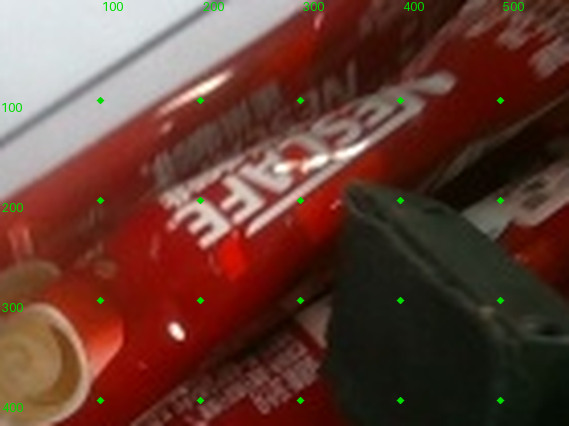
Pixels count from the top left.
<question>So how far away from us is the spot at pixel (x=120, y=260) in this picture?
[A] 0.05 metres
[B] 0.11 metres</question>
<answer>B</answer>
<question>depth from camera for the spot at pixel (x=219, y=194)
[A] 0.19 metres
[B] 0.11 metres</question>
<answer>B</answer>
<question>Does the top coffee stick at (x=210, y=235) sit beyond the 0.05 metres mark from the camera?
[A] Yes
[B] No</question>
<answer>A</answer>
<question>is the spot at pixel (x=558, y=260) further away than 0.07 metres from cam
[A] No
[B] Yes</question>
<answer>B</answer>
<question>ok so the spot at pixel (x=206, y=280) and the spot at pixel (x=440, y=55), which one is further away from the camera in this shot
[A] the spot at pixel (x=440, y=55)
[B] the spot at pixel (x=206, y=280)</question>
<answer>A</answer>
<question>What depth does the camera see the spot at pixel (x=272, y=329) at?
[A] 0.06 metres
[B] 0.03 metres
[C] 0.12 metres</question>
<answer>C</answer>
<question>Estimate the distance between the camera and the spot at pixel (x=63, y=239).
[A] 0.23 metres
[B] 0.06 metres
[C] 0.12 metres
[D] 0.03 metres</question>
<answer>C</answer>
